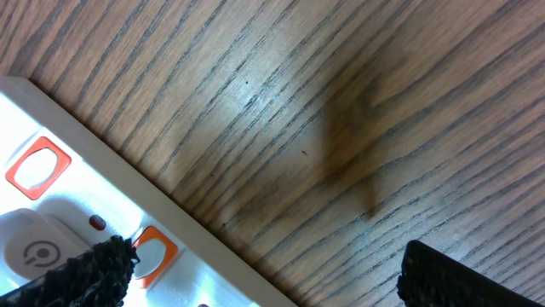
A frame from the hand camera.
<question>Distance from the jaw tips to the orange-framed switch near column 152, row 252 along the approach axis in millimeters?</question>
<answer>9 millimeters.</answer>
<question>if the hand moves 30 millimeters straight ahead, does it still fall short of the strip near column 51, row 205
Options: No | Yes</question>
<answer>No</answer>
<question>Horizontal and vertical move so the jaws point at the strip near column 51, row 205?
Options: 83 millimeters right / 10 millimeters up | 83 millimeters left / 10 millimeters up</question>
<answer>83 millimeters left / 10 millimeters up</answer>
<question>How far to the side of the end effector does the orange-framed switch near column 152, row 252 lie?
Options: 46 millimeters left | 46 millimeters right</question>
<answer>46 millimeters left</answer>
